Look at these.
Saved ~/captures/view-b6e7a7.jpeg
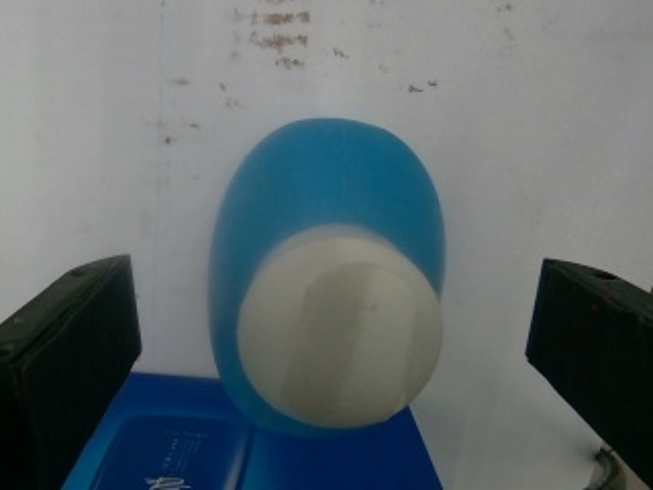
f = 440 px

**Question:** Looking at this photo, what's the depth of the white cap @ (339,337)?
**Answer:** Roughly 6.3 centimetres

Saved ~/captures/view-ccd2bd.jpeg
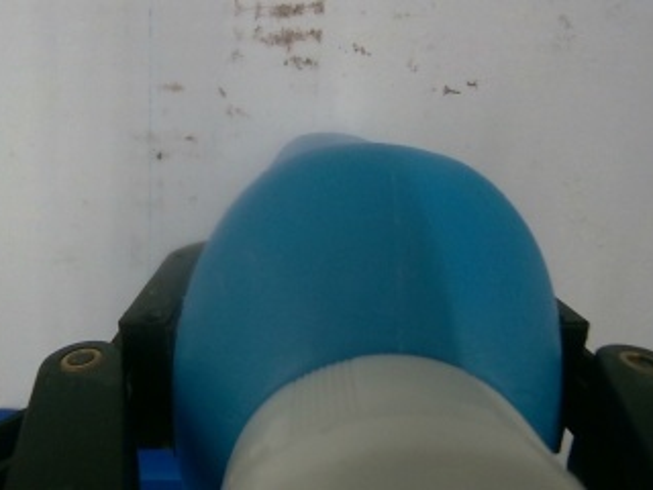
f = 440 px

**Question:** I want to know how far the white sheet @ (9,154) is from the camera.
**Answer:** Roughly 20.0 centimetres

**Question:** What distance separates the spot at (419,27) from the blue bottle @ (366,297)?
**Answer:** Roughly 17.0 centimetres

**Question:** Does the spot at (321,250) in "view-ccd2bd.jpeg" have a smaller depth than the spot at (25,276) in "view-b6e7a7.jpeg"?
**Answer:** Yes

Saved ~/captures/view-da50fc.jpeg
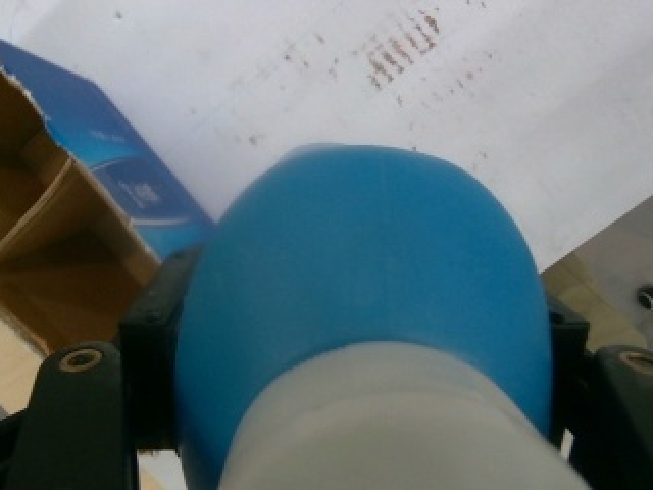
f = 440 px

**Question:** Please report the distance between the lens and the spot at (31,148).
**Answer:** Roughly 38.1 centimetres

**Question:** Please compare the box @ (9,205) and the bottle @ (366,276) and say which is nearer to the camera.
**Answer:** The bottle

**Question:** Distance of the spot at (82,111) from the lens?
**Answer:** Roughly 29.5 centimetres

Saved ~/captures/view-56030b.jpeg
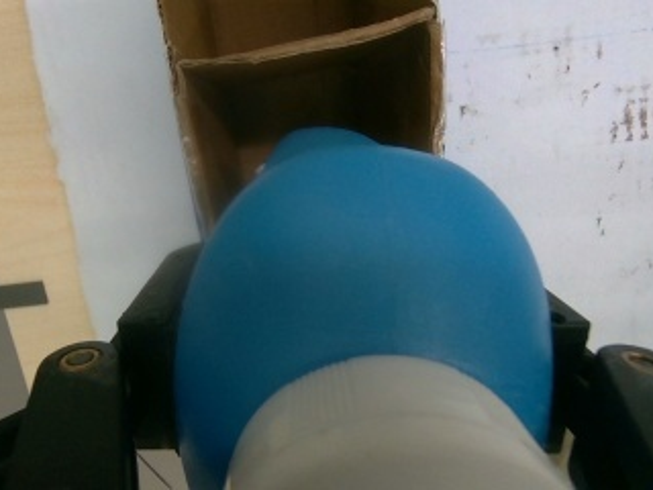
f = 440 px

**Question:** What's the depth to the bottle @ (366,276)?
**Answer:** Roughly 6.9 centimetres

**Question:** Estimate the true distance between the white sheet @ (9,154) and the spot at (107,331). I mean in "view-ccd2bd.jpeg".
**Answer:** Roughly 10.0 centimetres

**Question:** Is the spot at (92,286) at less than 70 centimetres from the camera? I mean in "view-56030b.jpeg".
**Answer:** Yes

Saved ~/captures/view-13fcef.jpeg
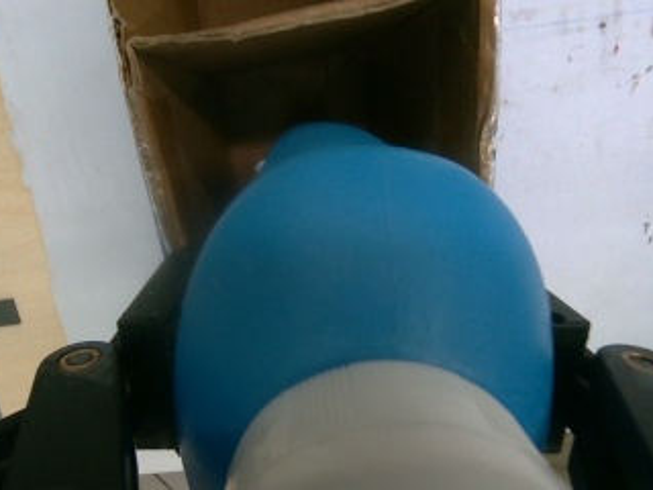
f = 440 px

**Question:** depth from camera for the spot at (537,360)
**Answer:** Roughly 7.6 centimetres

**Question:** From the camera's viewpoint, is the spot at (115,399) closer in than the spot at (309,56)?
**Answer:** Yes

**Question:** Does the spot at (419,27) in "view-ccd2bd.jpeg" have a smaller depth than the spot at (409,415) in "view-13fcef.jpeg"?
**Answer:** No

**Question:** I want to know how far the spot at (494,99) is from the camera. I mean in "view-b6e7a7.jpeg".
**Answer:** Roughly 25.0 centimetres

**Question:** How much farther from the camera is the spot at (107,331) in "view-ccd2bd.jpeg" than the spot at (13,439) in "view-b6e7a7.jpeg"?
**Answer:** 16.4 centimetres

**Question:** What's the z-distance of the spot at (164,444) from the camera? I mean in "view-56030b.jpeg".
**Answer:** Roughly 7.8 centimetres

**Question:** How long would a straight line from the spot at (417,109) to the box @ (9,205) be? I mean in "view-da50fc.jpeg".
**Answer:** Roughly 34.3 centimetres

